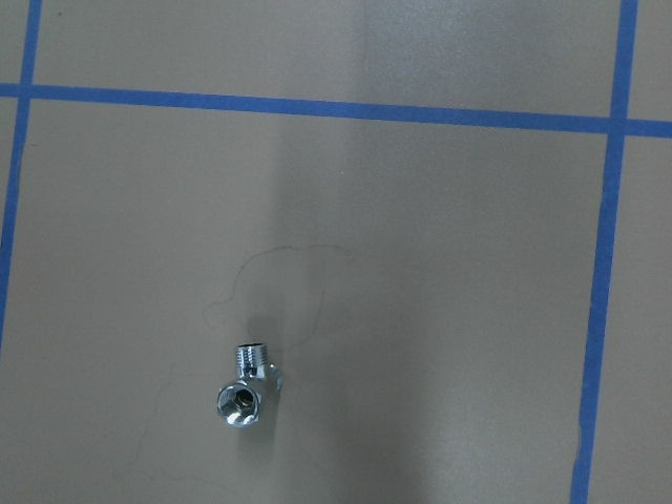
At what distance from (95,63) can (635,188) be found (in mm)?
370

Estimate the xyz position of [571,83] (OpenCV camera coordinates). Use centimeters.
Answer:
(14.7, -10.4, 30.1)

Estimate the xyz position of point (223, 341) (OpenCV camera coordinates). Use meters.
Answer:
(-0.077, 0.062, 0.327)

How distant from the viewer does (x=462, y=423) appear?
0.306m

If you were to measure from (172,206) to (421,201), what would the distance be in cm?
16.9

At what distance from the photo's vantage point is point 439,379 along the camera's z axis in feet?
1.012

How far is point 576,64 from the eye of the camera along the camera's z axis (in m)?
0.301

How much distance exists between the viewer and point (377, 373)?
0.314m

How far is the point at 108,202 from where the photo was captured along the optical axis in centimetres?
34.0

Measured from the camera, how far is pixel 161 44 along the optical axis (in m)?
0.337

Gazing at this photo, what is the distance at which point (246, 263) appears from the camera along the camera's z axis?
1.071ft

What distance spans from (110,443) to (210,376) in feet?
0.286

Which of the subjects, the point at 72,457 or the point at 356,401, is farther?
the point at 72,457

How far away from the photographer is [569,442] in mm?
297

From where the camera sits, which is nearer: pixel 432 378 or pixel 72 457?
pixel 432 378

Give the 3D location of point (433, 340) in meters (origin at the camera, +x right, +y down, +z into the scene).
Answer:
(0.062, 0.058, 0.310)

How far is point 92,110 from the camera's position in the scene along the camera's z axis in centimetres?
34.3

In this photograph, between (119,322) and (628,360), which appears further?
(119,322)

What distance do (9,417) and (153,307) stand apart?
0.136 m

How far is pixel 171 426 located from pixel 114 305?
0.305ft

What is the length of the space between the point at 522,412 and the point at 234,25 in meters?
0.316
